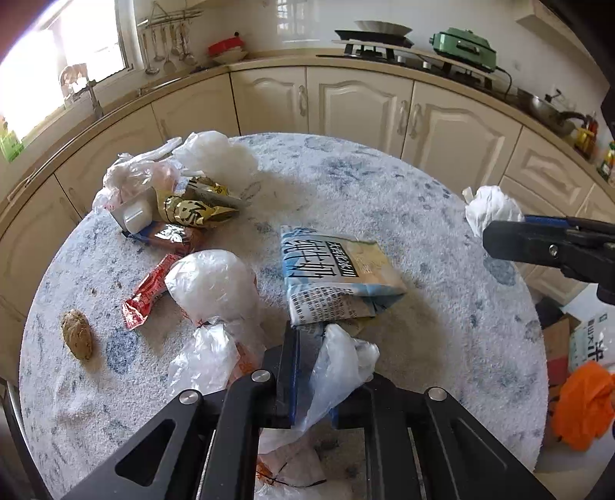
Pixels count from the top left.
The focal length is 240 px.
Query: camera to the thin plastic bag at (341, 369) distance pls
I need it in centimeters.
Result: 7.6 cm
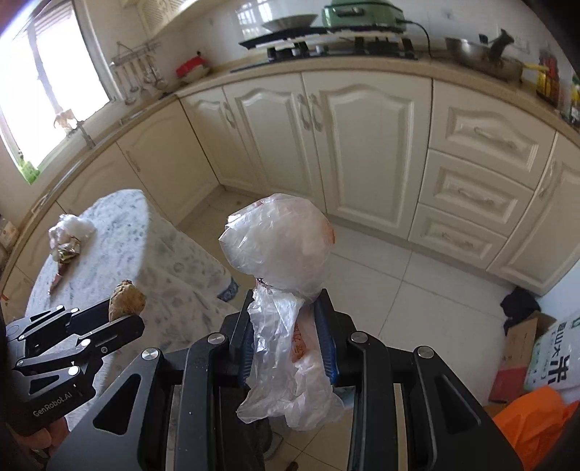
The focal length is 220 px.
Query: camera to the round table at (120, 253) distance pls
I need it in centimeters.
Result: 25.6 cm
